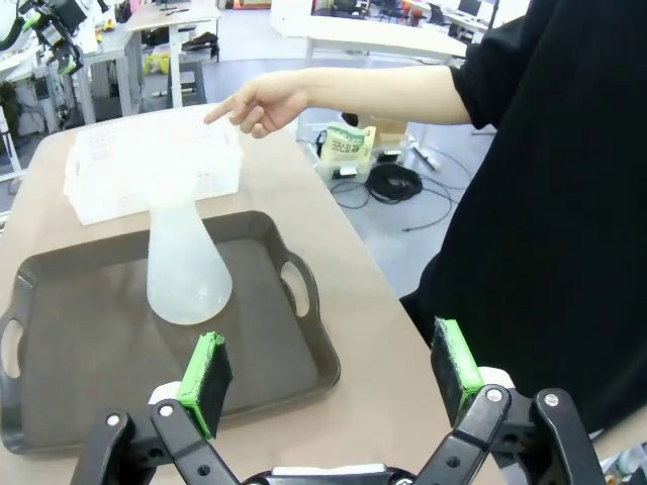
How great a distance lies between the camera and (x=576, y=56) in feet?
0.792

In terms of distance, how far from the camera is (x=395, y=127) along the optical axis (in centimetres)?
212.6

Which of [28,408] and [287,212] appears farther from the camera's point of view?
[287,212]

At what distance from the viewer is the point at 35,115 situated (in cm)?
208.2

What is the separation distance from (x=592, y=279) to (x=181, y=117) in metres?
0.684

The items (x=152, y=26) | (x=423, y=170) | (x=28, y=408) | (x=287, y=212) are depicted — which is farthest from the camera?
(x=423, y=170)

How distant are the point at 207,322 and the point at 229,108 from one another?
285 millimetres

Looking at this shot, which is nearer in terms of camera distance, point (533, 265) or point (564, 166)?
point (564, 166)

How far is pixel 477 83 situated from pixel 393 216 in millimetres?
1585

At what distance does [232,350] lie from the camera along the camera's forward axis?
1.276 ft

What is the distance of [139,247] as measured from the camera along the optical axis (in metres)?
0.464

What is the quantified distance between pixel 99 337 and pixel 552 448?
0.444 metres

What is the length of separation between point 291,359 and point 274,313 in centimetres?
6.4

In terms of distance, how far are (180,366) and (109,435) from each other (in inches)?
12.56

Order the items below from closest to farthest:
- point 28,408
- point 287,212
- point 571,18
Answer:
1. point 571,18
2. point 28,408
3. point 287,212

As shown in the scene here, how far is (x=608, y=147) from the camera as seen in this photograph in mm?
230

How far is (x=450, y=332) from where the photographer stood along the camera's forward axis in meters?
0.122

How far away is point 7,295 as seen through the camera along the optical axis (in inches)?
14.99

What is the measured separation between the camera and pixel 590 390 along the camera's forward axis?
28.0cm

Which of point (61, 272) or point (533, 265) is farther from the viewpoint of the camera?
point (61, 272)

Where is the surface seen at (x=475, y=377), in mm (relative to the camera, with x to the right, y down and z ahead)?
(44, 37, 97)

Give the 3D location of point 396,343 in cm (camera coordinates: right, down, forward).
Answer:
(8.6, 11.0, 42.6)

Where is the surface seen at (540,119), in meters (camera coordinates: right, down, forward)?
(0.207, -0.127, 0.296)
